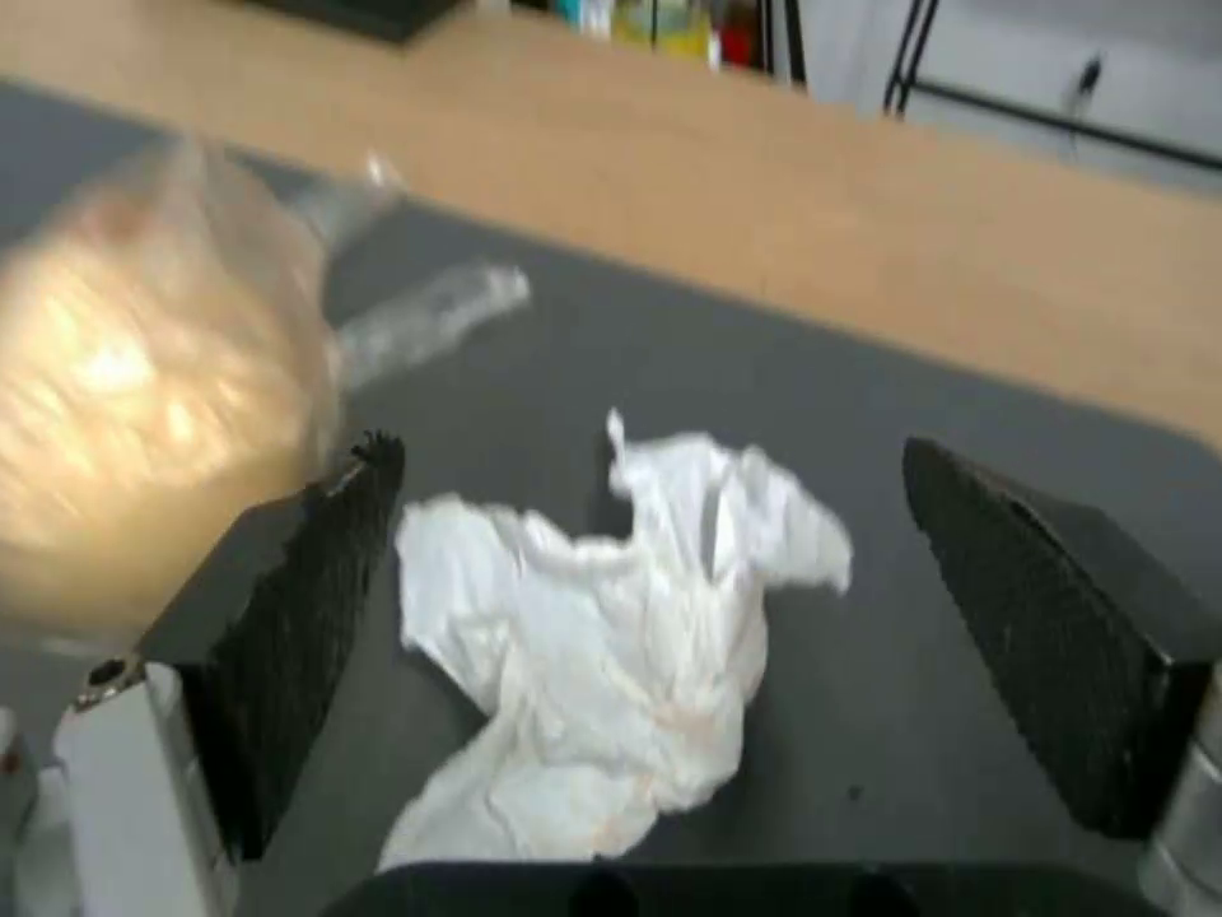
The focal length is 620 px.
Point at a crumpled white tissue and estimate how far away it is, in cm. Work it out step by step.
Position in the image: (612, 662)
Edge pixels: (400, 636), (766, 655)
Span in pixels = √((766 − 400)² + (655 − 636)²) = 366 px
Real span ≈ 8.8 cm
Distance = focal length × real span / span in pixels = 620 × 8.8 / 366 = 14.9 cm
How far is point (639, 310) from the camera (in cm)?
25.5
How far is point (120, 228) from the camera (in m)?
0.134
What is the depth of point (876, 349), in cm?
26.1
